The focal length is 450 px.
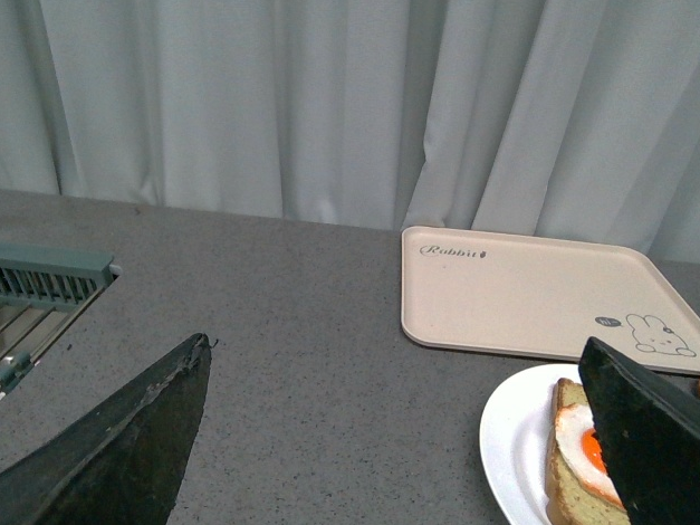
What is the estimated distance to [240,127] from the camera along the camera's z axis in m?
0.661

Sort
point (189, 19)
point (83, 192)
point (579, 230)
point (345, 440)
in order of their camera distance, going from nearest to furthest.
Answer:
point (345, 440), point (189, 19), point (579, 230), point (83, 192)

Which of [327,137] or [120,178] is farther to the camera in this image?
[120,178]

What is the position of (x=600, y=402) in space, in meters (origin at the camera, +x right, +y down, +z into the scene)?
(0.051, 0.029, 0.090)

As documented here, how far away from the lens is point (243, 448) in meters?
0.375

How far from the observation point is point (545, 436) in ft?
1.298

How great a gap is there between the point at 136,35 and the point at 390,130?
0.380 m

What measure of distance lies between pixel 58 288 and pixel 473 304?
556 millimetres

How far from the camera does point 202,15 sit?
23.02 inches

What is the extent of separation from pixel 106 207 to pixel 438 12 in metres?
0.590

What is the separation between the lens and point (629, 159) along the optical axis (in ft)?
2.020

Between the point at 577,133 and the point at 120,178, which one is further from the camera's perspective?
the point at 120,178

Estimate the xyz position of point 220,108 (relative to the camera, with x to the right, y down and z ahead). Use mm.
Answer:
(-188, -223, 649)

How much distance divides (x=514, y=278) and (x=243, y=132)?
17.50 inches

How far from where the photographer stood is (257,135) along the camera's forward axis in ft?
2.181

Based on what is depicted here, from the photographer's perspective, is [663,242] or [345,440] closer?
[345,440]

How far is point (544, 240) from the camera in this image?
0.694 m

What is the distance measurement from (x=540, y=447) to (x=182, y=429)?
0.386 metres

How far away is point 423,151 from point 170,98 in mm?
376

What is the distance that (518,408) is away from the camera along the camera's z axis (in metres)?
0.401

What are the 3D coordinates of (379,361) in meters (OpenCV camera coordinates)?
(0.031, 0.105, 0.472)

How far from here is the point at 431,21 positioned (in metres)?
0.566

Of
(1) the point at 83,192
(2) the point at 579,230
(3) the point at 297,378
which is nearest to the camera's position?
(3) the point at 297,378
